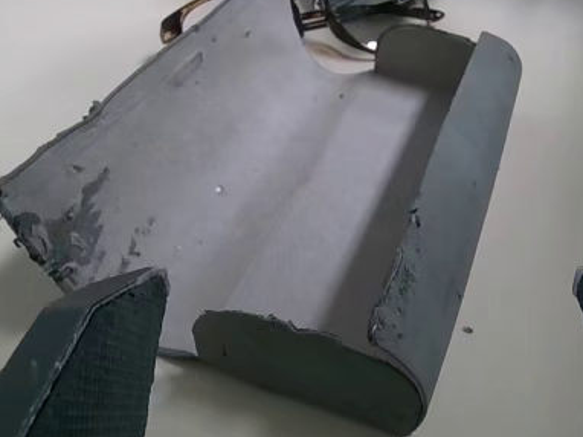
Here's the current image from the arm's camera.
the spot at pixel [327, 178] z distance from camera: 0.21 meters
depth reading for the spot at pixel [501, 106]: 0.20 meters
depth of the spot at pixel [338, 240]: 0.19 meters
